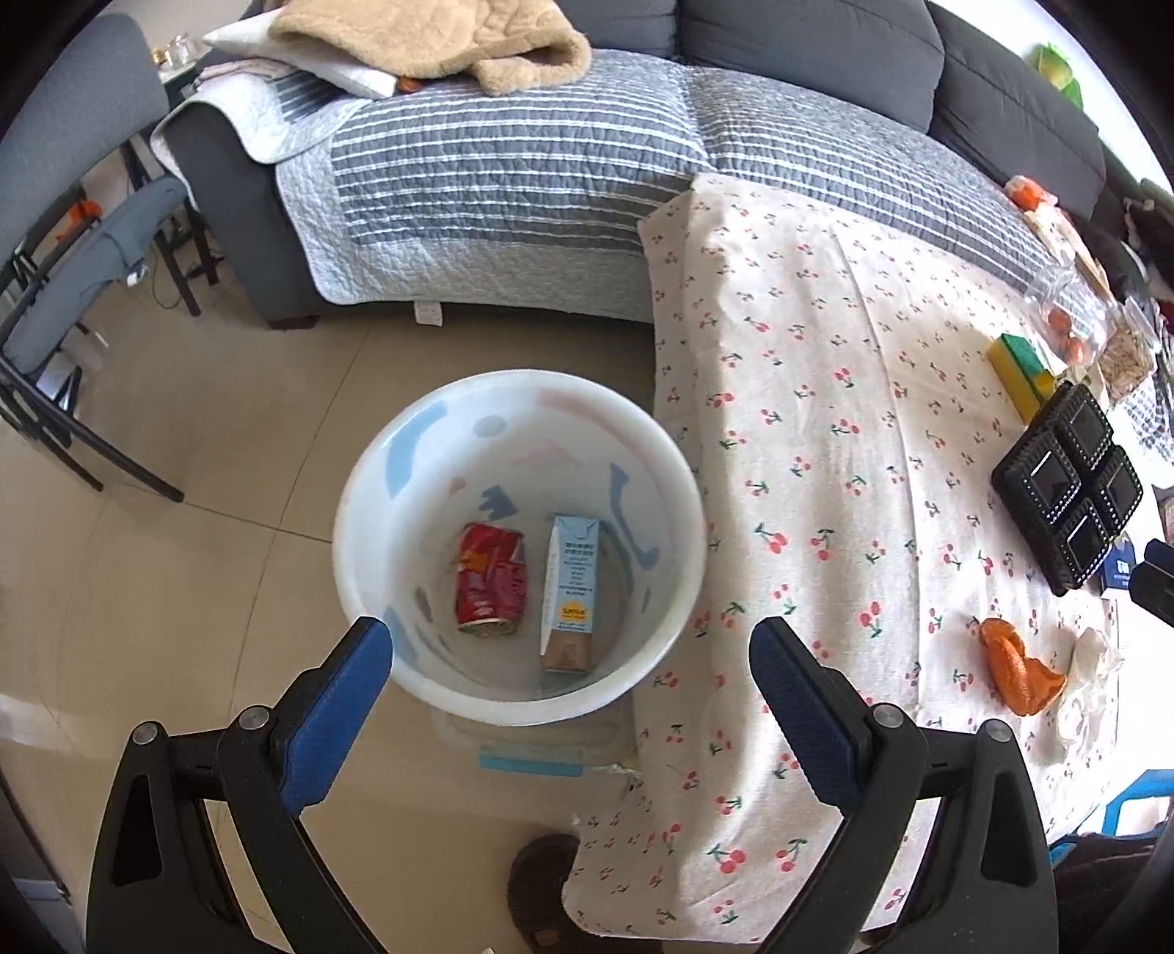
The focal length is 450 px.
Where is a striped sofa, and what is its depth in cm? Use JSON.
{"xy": [513, 169], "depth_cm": 37.9}
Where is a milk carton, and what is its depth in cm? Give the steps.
Pixel: (569, 593)
Opposite edges: (563, 672), (576, 516)
Size in the image = sqrt((576 - 563)**2 + (672 - 516)**2) = 157 px
Actual size ~ 11.4 cm
Depth = focal length * actual size / size in the image = 450 * 11.4 / 157 = 32.7 cm
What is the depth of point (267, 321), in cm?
70.3
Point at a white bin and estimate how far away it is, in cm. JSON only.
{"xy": [381, 470], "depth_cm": 22.2}
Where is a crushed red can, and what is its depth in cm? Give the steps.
Pixel: (491, 577)
Opposite edges: (490, 636), (493, 526)
Size in the image = sqrt((493 - 490)**2 + (636 - 526)**2) = 110 px
Actual size ~ 8.4 cm
Depth = focal length * actual size / size in the image = 450 * 8.4 / 110 = 34.4 cm
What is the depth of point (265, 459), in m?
0.56
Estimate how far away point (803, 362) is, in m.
0.24
